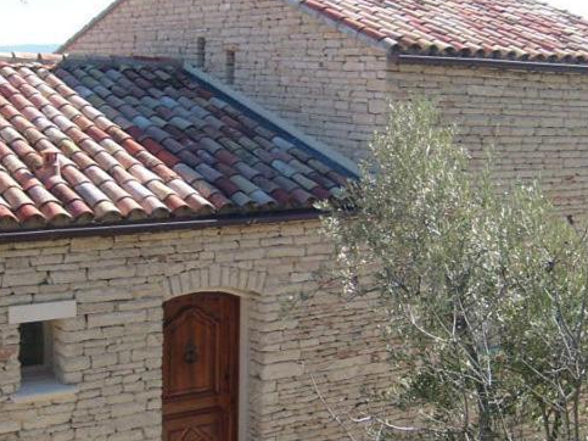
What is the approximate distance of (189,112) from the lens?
1005 centimetres

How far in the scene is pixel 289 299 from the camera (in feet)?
26.0

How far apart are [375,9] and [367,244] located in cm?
414

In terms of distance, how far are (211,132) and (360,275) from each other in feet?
7.25

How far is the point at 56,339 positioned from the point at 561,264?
4.05 meters

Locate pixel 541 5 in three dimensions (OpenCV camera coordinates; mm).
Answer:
(3433, -2986, 12869)

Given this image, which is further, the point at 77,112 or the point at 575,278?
the point at 77,112

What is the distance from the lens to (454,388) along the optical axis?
19.2 feet

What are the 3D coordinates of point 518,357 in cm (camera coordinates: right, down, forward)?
(134, 82, 555)

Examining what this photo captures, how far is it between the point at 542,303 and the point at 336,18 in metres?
4.63

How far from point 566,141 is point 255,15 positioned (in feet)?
12.5

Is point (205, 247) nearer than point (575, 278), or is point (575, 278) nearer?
point (575, 278)

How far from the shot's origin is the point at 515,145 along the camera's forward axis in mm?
10016

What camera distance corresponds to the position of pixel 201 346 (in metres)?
8.67

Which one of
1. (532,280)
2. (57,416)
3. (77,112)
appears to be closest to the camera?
(532,280)

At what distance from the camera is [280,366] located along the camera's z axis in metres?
8.50

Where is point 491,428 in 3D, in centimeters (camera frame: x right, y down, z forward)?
(123, 129, 577)

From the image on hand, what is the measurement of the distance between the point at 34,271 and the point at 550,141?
5879 mm

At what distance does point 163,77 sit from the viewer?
11.1 m

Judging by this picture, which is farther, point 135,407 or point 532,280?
point 135,407

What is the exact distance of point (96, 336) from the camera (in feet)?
24.9

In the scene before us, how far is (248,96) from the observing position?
10.8m

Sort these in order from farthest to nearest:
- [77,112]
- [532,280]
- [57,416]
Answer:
[77,112] → [57,416] → [532,280]
